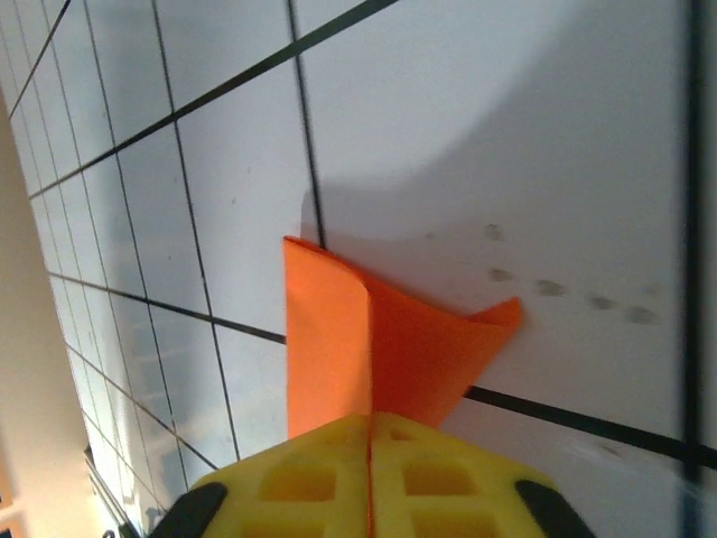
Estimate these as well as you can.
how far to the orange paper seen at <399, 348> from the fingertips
26 mm
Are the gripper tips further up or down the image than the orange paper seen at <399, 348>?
down
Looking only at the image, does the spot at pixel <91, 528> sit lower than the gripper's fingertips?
yes
